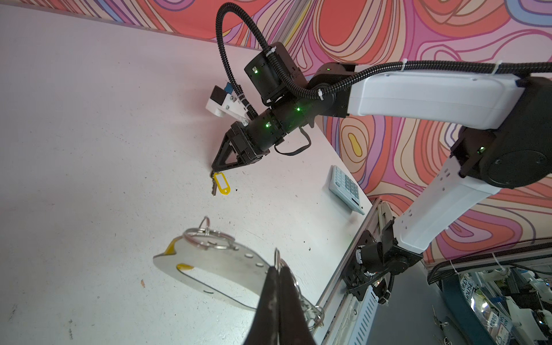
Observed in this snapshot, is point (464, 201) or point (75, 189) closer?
point (75, 189)

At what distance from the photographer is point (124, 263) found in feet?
0.83

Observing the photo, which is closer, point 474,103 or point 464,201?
point 474,103

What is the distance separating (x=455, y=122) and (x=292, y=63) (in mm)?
245

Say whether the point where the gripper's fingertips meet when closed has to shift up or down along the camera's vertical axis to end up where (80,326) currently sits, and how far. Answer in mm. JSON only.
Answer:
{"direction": "down", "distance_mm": 110}

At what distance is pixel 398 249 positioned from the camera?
1.350 feet

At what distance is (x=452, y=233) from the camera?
652 millimetres

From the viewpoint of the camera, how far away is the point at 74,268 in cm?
22.8

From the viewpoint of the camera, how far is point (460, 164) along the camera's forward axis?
0.974 feet

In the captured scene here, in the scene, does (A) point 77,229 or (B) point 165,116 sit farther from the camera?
(B) point 165,116

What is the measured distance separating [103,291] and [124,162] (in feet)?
0.56

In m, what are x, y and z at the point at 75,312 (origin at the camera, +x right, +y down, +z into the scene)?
(-0.224, 0.148, 0.213)

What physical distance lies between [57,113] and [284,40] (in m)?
0.77

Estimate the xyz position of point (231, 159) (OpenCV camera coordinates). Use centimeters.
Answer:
(-9.4, -1.9, 38.9)

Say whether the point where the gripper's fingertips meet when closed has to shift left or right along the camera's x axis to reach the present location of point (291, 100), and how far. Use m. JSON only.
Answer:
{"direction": "right", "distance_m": 0.022}

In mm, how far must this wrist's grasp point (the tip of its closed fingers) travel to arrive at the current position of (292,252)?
339

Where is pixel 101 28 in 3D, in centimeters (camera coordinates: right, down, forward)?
(-37.3, -27.9, 40.7)

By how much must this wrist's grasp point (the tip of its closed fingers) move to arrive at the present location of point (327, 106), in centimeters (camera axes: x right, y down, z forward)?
(7.4, -13.7, 19.1)

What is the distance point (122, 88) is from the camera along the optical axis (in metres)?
0.37

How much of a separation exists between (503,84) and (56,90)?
617 millimetres

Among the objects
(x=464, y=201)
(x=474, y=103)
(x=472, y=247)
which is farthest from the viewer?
(x=472, y=247)

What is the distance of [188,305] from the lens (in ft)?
0.89

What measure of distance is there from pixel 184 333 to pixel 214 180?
22.5 centimetres

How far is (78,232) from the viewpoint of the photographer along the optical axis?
244mm

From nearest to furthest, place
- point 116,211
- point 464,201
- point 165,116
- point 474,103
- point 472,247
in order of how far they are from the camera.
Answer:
1. point 474,103
2. point 116,211
3. point 464,201
4. point 165,116
5. point 472,247

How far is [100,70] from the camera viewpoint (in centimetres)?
36.1

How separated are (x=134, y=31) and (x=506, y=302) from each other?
1767mm
